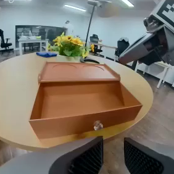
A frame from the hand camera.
Of the spot at pixel (149, 40) and the spot at pixel (124, 55), which lies nearer to the camera?
Answer: The spot at pixel (149, 40)
Find out if the spot at pixel (157, 57) is farther than 7.9 cm from the camera
Answer: Yes
How far do you reckon the spot at pixel (149, 40) is from the spot at pixel (155, 40)? I need it in cm.
Answer: 1.3 cm
Calculate the distance from the spot at pixel (165, 36) to the spot at pixel (157, 57). I need it in cm.
Answer: 5.6 cm
quick check: the spot at pixel (155, 40) or the spot at pixel (58, 161) closer to cam?
Answer: The spot at pixel (58, 161)
Tell me how far into the scene the spot at pixel (165, 36) sits, measured from the camera. I need it in cm.
Answer: 11.7 cm
What is the distance between the camera and the spot at pixel (166, 29)? I need it in cm.
Answer: 10.9 cm
Length of the straight line joining the spot at pixel (166, 29) and the spot at pixel (58, 161)? I need it in cm.
Answer: 23.4 cm
